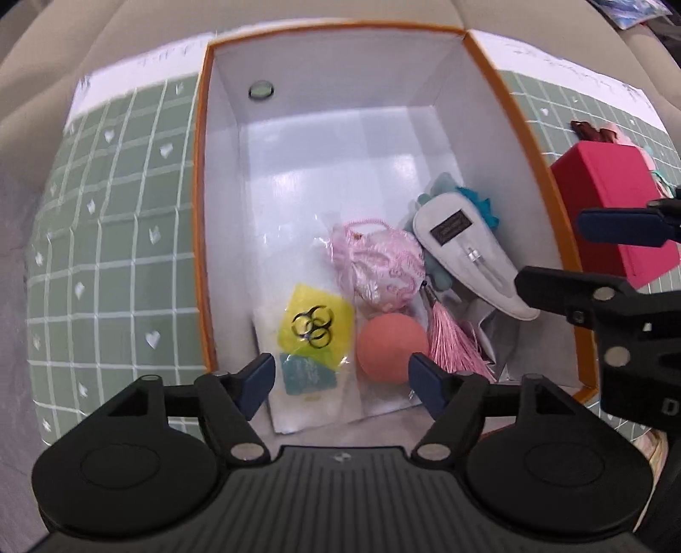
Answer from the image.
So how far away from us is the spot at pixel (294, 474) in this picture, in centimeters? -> Around 5.3 cm.
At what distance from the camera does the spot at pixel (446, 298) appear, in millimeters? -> Around 238 mm.
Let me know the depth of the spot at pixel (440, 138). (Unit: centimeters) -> Around 28.8 cm.
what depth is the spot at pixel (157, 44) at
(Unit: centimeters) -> Around 32.5 cm.
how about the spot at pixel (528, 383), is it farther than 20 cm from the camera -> No.
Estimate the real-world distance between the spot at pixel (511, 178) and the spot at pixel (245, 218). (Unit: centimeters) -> Around 21.9 cm.
